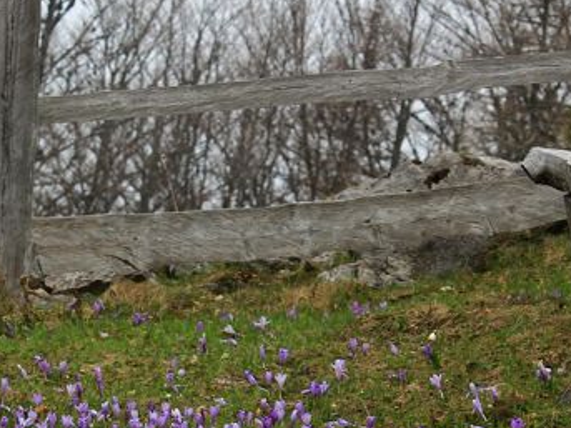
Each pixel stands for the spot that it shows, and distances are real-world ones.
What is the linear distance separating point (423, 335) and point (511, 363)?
84 cm

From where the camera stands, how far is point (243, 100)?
1013 cm

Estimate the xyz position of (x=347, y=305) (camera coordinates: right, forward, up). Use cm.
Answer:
(38, 963, -58)

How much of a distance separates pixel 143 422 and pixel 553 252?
171 inches

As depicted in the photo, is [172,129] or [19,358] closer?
[19,358]

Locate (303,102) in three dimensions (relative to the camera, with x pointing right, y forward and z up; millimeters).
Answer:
(119, 10568, 761)

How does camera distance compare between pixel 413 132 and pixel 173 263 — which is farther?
pixel 413 132

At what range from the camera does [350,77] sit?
1025 cm

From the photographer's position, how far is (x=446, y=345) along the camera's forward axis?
8.23m

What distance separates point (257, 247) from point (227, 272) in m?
0.28

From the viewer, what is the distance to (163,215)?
1027 cm

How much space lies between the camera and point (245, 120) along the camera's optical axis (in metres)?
28.2

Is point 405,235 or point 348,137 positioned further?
point 348,137

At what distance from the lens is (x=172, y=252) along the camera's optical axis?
10.3m

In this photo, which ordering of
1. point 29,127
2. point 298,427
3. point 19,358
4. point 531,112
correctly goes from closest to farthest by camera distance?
point 298,427 → point 19,358 → point 29,127 → point 531,112

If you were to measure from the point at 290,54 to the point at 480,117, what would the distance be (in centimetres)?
476

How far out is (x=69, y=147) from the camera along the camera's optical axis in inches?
987

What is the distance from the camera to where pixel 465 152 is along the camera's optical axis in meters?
11.4

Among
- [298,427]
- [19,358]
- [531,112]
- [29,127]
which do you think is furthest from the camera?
[531,112]

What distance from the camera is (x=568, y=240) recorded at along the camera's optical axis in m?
10.6

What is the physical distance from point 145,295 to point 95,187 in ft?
55.8

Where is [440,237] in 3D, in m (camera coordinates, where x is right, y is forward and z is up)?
(1.04, 10.48, -0.16)

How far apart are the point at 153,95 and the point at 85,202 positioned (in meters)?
17.5
